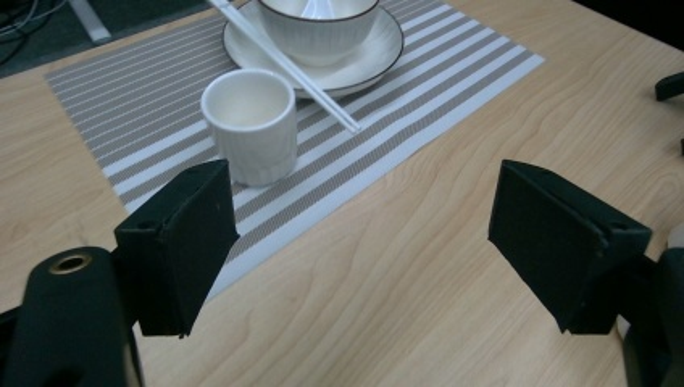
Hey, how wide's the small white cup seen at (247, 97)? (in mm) about 59 millimeters
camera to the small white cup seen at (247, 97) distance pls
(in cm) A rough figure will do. about 28 centimeters
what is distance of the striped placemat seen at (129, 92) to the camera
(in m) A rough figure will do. about 0.34 meters
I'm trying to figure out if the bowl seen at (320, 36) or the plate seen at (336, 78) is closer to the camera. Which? the bowl
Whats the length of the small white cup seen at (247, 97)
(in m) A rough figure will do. about 0.09 meters
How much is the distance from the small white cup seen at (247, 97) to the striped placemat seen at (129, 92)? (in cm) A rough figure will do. about 15 centimeters
